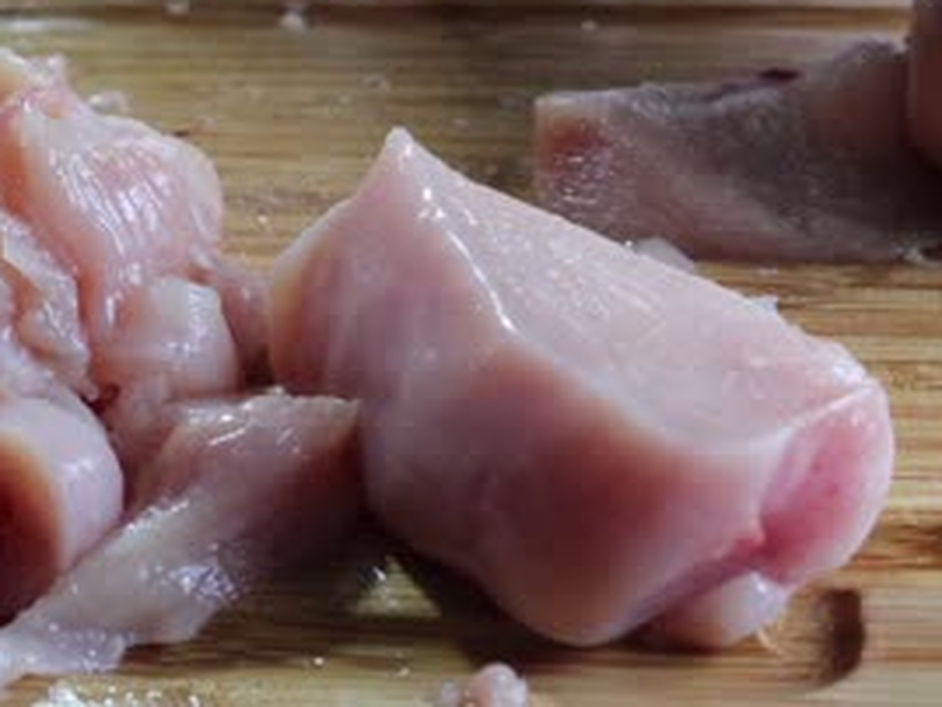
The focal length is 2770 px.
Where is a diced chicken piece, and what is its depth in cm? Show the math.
Location: (572, 411)
Opposite edges: (278, 264), (852, 551)
Size in the image = √((852 − 278)² + (551 − 264)²) = 642 px
Physical size ≈ 6.8 cm
Distance = focal length × physical size / size in the image = 2770 × 6.8 / 642 = 29.3 cm
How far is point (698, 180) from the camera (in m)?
0.372
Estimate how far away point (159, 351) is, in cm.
31.4
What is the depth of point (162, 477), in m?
0.302
